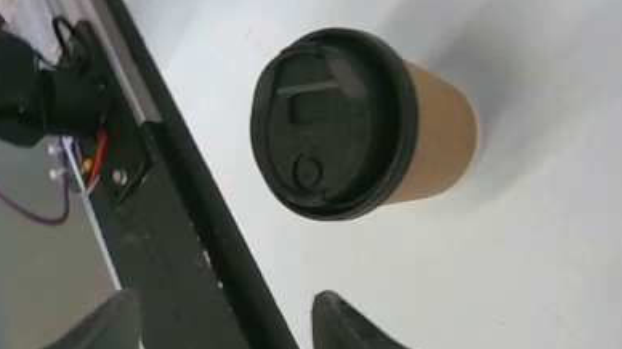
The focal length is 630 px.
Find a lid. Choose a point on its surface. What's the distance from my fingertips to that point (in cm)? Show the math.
Where the fingertips would meet: at (225, 300), depth ≈ 14.9 cm
Lid: at (335, 109), depth ≈ 27.5 cm
Ahead = object depth - fingertip depth = 27.5 - 14.9 = 12.6 cm
Right of the fingertips ≈ 4.7 cm
Down from the fingertips ≈ -7.0 cm
Distance = sqrt(ahead^2 + right^2 + down^2) = sqrt(12.6^2 + 4.7^2 + (-7.0)^2) = 15.2 cm
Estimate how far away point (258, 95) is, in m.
0.306
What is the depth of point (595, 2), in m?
0.295
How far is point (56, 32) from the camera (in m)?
0.639
